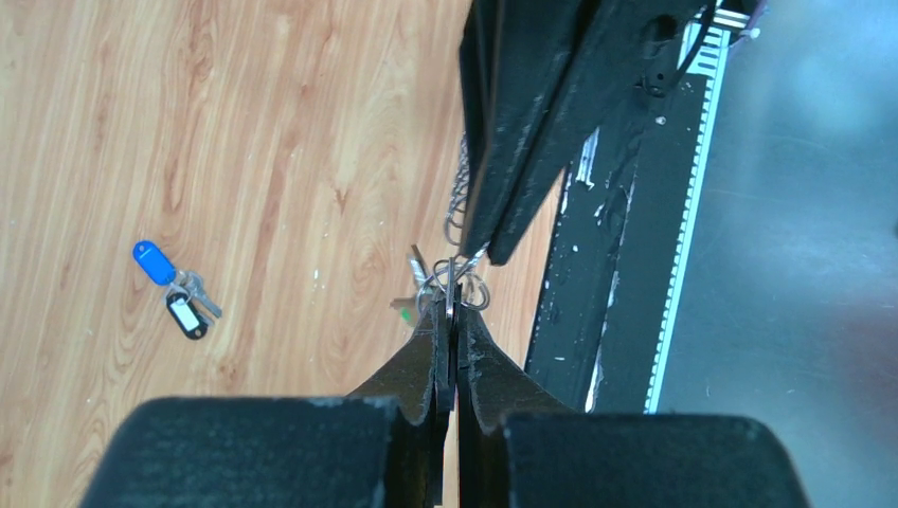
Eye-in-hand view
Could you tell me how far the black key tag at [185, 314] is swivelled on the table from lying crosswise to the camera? 59 degrees.
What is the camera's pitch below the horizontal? 88 degrees.
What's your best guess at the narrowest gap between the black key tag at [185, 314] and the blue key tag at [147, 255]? 1.1 cm.
